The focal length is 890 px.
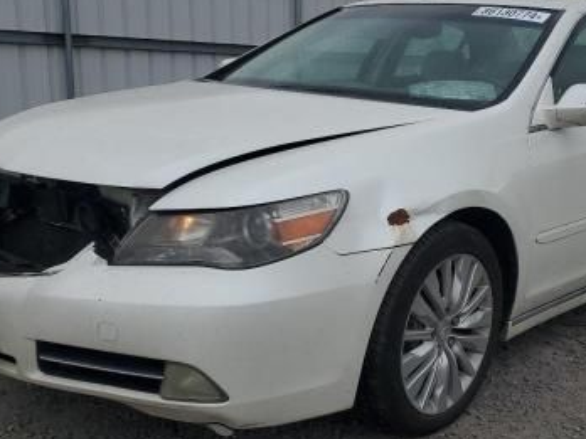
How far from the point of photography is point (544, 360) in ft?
13.1

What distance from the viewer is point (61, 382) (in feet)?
9.05

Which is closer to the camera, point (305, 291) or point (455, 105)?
point (305, 291)

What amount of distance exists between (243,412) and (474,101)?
157cm

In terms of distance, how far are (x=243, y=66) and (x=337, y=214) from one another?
1.97 meters

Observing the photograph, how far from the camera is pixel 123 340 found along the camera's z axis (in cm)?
260

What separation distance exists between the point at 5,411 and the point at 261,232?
1387 millimetres

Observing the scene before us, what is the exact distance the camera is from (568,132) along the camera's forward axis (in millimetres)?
3649

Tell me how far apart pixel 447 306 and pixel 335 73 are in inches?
51.7

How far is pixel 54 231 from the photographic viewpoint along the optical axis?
309 centimetres

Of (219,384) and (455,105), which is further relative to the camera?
(455,105)

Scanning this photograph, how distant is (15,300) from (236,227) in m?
0.72

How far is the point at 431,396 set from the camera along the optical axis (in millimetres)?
3164

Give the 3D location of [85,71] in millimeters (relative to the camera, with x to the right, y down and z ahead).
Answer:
(-2084, -1489, 9178)

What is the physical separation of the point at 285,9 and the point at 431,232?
8.26m

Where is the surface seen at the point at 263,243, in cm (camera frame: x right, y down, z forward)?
(-9, 7, 263)

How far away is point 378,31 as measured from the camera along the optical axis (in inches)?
166

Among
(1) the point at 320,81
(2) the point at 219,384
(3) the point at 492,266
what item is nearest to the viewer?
(2) the point at 219,384

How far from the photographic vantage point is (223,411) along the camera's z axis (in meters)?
2.64

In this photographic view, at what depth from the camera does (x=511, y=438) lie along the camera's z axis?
10.6ft

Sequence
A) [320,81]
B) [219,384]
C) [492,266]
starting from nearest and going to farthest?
[219,384], [492,266], [320,81]

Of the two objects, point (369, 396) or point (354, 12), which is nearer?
point (369, 396)

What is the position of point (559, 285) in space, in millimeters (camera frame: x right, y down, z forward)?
(1134, 279, 3732)
